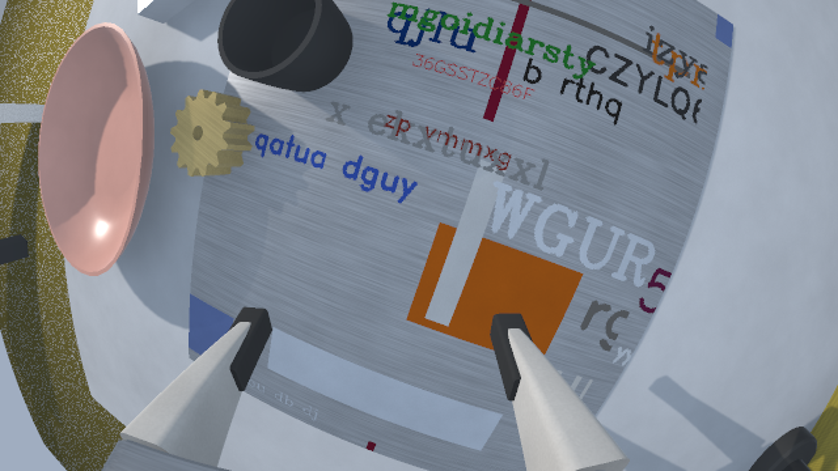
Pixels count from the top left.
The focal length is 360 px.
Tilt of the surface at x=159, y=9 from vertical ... 0°
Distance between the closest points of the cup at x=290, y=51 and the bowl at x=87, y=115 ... 6.6 cm
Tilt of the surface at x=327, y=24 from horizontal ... 89°
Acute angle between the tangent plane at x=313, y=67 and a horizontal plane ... 88°
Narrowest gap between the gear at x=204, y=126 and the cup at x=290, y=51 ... 2.2 cm
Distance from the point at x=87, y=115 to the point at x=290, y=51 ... 21.6 cm
